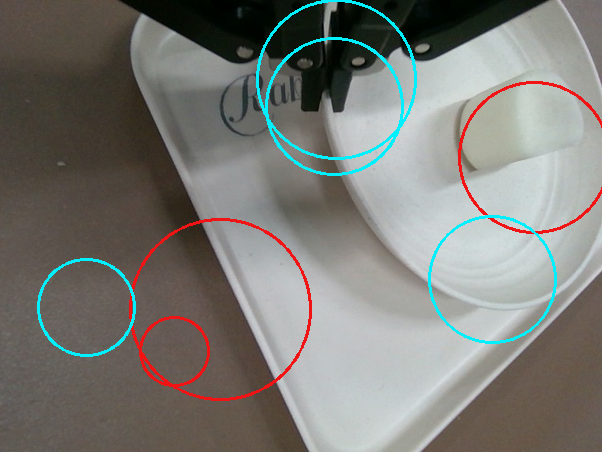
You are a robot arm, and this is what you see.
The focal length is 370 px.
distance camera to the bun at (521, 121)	18cm
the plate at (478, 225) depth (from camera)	20cm
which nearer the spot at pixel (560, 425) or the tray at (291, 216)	The tray at (291, 216)
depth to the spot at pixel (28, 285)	12cm
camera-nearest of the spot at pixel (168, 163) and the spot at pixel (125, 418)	The spot at pixel (125, 418)
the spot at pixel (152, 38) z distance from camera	15cm
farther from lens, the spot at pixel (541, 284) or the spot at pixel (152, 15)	The spot at pixel (541, 284)
